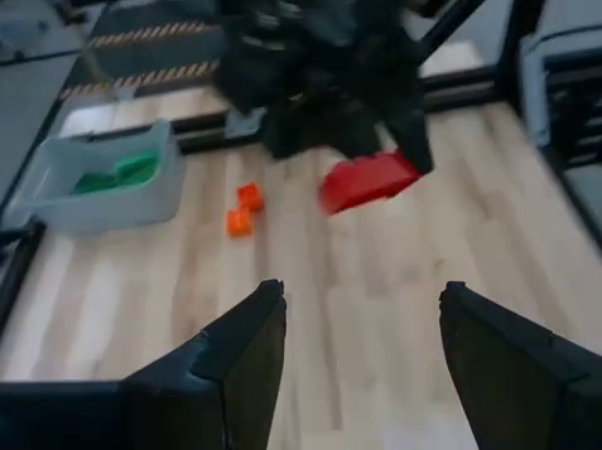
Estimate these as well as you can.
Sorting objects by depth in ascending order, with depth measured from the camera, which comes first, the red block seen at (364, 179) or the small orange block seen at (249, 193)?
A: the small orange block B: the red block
B
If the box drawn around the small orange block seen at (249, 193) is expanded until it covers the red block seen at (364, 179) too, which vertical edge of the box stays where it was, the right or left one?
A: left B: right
A
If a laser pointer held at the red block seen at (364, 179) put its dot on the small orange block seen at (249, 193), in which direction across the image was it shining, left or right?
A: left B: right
A
